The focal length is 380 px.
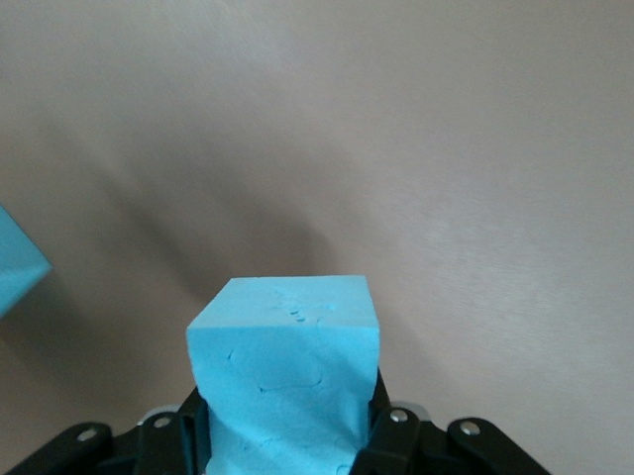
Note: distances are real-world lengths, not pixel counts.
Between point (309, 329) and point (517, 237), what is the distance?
164 mm

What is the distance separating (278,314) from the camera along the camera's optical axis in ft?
0.436

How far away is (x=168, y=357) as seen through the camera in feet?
0.846

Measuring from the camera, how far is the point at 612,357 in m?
0.229

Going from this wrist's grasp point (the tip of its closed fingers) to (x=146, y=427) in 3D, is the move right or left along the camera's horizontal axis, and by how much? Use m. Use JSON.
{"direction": "left", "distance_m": 0.038}

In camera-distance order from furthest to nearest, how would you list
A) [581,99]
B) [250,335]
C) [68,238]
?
[68,238]
[581,99]
[250,335]

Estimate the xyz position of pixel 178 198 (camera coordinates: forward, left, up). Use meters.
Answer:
(0.246, 0.090, 0.026)

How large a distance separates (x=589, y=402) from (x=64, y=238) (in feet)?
1.159

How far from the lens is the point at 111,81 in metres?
0.244

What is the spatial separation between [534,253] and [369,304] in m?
0.140

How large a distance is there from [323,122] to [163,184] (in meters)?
0.110

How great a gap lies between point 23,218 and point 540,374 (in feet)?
1.156

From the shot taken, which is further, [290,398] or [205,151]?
[205,151]

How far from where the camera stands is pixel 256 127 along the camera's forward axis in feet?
0.779

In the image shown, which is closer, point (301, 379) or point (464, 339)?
point (301, 379)

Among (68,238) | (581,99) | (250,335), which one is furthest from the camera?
(68,238)

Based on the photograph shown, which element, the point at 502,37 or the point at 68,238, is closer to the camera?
the point at 502,37

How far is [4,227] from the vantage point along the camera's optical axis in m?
0.250

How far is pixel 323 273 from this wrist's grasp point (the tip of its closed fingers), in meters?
0.088

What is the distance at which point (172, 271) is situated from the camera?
0.825ft

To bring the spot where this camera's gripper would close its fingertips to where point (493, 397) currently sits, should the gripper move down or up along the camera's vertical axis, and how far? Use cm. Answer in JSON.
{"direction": "down", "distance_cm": 4.0}

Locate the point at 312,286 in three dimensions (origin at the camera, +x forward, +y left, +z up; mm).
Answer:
(163, 3, -20)

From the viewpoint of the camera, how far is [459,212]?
23.0 centimetres

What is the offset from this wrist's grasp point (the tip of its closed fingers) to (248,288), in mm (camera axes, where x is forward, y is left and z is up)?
(-1, 19, 39)

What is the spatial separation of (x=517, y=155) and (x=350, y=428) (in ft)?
0.597

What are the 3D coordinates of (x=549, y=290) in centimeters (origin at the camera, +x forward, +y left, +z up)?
(22.9, -13.9, -3.1)

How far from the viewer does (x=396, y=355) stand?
242mm
